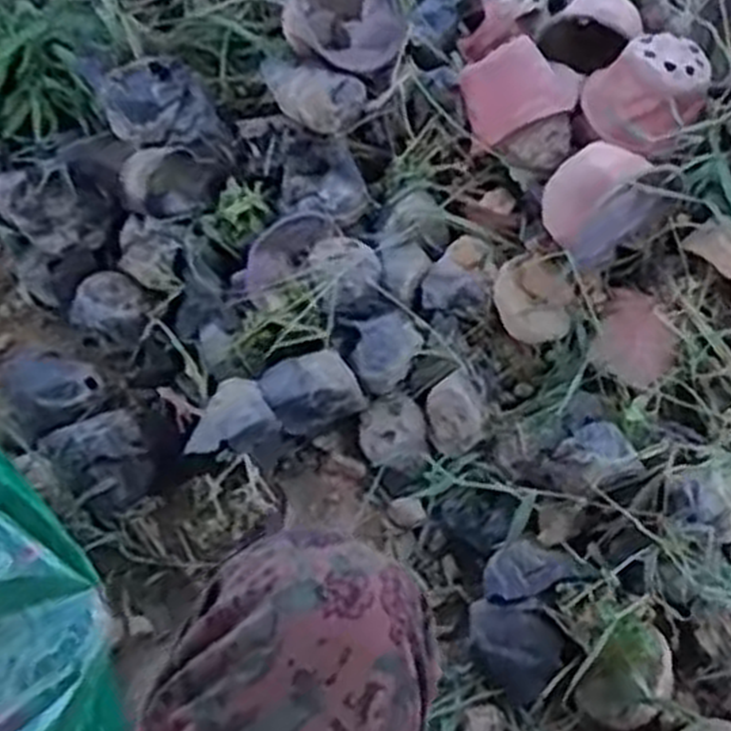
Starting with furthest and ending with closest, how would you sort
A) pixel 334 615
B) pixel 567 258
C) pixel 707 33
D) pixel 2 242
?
pixel 2 242 → pixel 707 33 → pixel 567 258 → pixel 334 615

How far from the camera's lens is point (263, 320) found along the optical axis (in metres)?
0.816

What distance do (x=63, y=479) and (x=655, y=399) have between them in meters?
0.472

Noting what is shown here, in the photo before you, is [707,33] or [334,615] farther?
[707,33]

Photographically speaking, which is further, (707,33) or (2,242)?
(2,242)

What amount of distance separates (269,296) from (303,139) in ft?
0.539

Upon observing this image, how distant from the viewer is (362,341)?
79.4 cm

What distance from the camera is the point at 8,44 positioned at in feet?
2.969

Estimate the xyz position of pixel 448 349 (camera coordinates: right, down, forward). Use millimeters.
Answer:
(71, -14, 793)

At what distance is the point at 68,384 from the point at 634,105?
20.58 inches

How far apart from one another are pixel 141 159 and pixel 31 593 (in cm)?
38.4

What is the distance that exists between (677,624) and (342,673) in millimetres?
382

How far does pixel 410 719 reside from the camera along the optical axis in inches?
16.22

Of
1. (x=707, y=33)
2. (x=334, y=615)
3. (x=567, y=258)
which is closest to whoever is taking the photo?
(x=334, y=615)

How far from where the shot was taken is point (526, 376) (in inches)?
31.91

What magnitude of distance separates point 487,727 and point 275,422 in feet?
0.921

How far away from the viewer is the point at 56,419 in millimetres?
840

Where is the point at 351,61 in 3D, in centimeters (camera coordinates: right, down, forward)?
(-0.9, -28.5, 91.3)

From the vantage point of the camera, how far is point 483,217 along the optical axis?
0.843 meters

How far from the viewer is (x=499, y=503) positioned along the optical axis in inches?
29.19

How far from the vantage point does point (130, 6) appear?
3.160ft

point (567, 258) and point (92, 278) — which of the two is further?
point (92, 278)

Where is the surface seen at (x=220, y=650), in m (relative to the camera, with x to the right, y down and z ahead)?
(-0.055, 0.113, 0.397)
